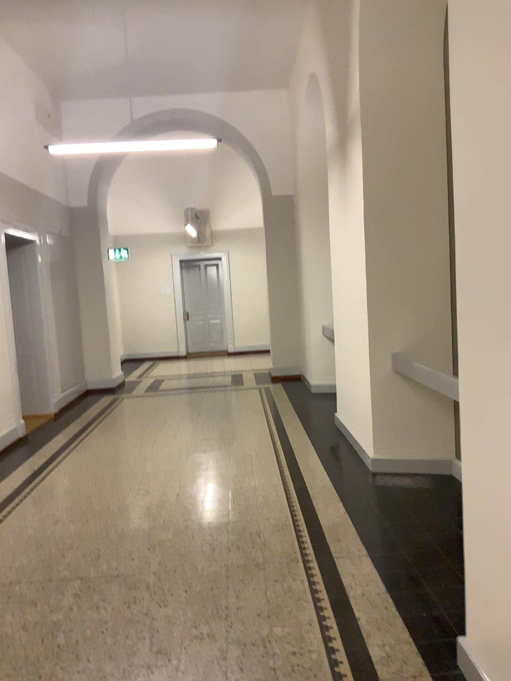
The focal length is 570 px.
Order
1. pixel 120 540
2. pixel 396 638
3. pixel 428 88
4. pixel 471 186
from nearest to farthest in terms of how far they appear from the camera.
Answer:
pixel 471 186 < pixel 396 638 < pixel 120 540 < pixel 428 88

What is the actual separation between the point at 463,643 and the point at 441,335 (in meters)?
2.69

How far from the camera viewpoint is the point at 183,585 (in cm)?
295

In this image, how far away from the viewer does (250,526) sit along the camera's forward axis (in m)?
3.62

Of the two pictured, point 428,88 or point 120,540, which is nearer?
point 120,540

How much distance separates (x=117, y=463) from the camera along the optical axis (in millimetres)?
4773

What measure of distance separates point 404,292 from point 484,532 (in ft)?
8.76

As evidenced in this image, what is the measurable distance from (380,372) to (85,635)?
288 cm

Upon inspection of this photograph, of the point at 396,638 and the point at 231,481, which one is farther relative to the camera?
the point at 231,481

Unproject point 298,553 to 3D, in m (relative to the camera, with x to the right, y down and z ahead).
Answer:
(0.25, 1.25, 3.22)

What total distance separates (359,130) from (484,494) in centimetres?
330

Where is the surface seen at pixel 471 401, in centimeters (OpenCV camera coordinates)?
(78, 25, 205)

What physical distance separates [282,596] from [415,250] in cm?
274

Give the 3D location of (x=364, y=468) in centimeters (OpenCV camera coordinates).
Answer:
(87, 107, 447)

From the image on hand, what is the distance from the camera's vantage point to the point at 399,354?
177 inches

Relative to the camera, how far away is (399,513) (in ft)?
12.0

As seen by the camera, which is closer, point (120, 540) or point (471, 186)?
point (471, 186)

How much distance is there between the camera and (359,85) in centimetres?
445

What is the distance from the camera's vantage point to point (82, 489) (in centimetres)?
430

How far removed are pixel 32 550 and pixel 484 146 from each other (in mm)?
3268

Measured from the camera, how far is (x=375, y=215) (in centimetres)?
444

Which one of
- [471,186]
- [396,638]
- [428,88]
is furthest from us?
[428,88]

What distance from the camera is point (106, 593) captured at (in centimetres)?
293
